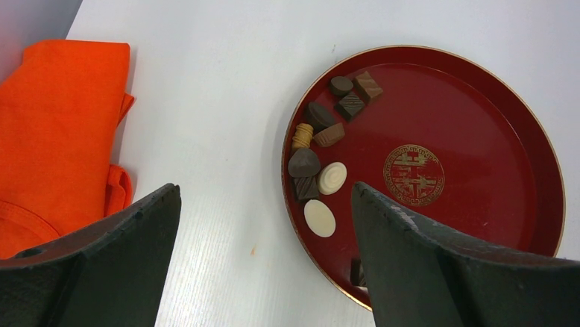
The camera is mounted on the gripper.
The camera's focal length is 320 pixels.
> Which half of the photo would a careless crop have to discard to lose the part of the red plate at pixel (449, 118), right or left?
right
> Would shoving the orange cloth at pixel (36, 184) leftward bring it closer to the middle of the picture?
no
